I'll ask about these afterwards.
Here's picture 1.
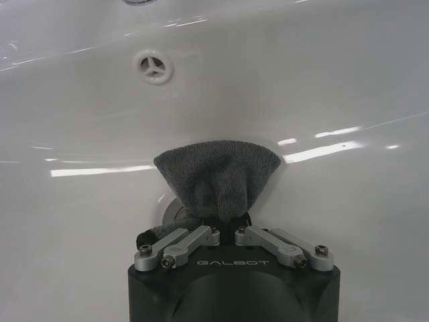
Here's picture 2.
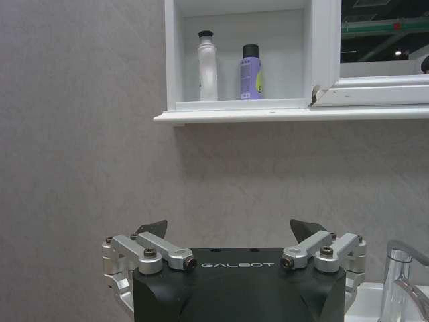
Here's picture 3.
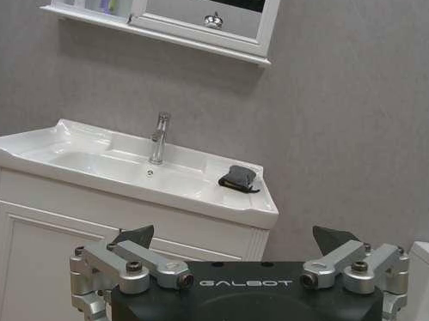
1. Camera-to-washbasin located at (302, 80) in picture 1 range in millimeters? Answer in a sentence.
I'd say 195 millimeters.
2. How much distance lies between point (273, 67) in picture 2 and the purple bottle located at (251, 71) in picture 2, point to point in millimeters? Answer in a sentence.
My estimate is 77 millimeters.
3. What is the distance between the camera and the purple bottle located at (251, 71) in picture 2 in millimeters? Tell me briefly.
About 547 millimeters from the camera.
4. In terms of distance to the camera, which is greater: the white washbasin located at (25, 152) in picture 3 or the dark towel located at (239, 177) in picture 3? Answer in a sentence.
The more distant is the dark towel.
